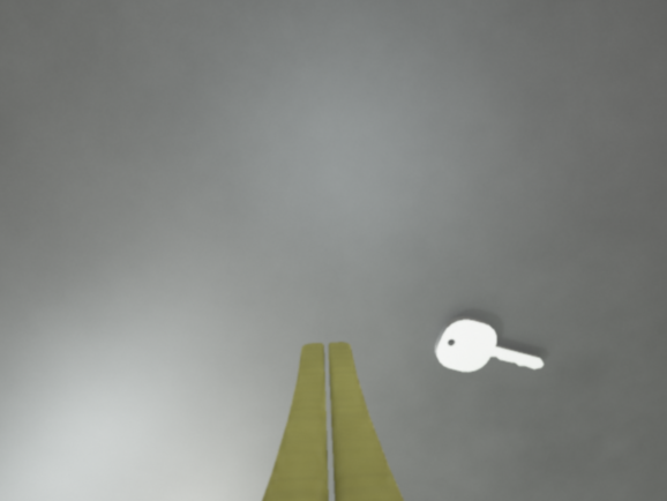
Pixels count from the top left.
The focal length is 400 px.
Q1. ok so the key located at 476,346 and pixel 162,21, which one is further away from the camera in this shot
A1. the key located at 476,346

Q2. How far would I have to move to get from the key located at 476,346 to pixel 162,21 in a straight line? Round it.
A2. 19 centimeters

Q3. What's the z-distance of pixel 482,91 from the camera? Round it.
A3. 15 centimeters

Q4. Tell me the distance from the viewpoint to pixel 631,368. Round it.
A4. 20 centimeters

